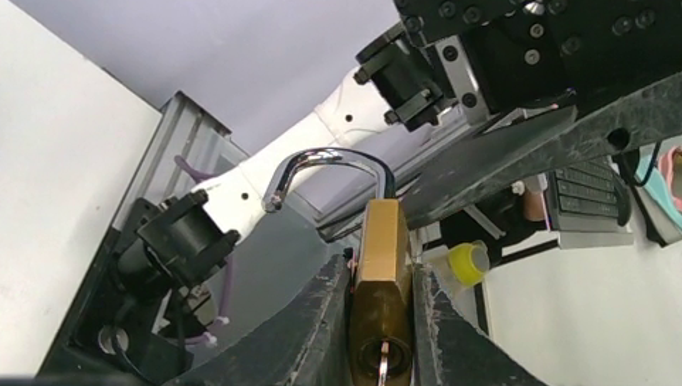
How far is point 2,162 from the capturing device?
63.6 cm

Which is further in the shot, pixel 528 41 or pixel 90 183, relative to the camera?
pixel 90 183

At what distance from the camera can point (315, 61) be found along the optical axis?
0.846 meters

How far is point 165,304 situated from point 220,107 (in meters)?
0.327

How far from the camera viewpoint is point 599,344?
7.962 ft

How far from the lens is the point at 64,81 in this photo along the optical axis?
0.748 m

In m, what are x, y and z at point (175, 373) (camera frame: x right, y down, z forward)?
(-0.168, 0.186, 0.647)

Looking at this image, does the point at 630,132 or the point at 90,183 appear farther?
the point at 90,183

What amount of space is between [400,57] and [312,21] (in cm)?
28.0

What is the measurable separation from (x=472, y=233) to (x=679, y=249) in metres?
1.369

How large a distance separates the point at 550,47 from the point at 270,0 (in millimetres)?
623

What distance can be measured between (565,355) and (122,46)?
2263 mm

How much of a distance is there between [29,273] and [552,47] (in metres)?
0.538

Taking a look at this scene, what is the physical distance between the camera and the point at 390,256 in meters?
0.121

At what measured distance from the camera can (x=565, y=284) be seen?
107.78 inches

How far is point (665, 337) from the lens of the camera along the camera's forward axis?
2237 mm

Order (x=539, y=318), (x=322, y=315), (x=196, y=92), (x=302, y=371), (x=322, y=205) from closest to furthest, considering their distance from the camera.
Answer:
(x=302, y=371) → (x=322, y=315) → (x=196, y=92) → (x=322, y=205) → (x=539, y=318)

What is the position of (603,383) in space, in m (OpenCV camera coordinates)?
(1.038, 0.755, 2.314)

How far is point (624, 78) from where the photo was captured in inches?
7.98

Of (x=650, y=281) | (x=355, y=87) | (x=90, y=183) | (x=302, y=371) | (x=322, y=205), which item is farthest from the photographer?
(x=650, y=281)

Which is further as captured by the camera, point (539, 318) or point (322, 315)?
point (539, 318)

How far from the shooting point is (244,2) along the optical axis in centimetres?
79.4

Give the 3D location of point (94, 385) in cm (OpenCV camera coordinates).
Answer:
(-1.4, 1.1, 3.5)
